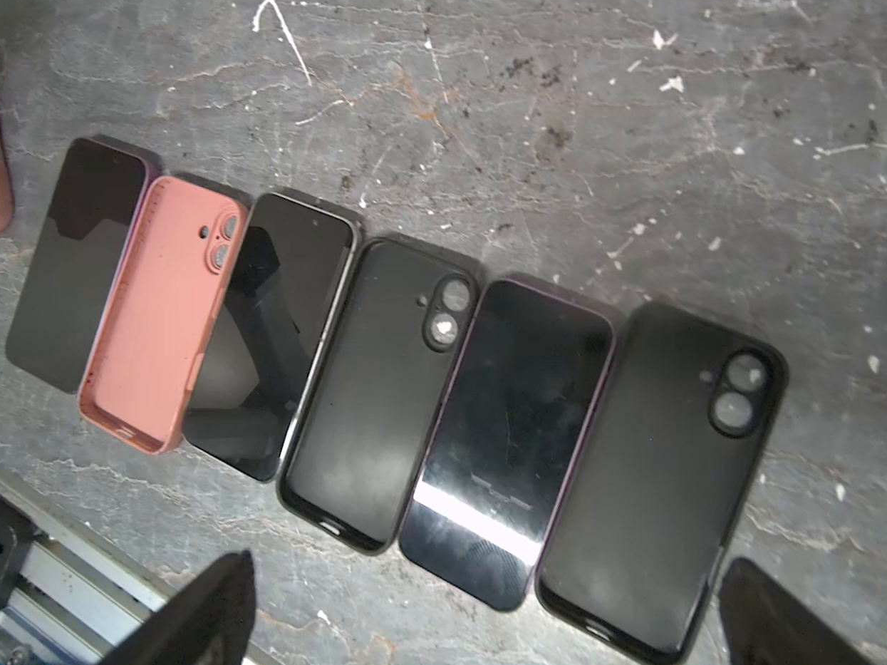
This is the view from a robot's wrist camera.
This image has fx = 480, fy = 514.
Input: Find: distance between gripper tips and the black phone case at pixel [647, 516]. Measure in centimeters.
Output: About 16.5 centimeters.
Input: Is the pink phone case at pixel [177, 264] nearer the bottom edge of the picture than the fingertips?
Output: No.
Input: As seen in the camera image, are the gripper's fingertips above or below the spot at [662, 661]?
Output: Above.
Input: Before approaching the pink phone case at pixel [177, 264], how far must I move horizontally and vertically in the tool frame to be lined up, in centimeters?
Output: Left 18.9 centimeters and down 2.5 centimeters.
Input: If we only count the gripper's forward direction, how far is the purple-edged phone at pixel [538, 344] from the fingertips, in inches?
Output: About 5.8 inches.
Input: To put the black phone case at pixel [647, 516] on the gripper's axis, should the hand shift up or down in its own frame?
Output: Down.
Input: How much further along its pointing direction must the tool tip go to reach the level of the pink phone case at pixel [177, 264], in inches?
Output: About 8.5 inches.
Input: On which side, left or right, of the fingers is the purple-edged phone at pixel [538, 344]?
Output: Right.
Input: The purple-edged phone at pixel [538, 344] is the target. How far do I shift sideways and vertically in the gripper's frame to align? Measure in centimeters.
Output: Right 2.8 centimeters and down 3.9 centimeters.
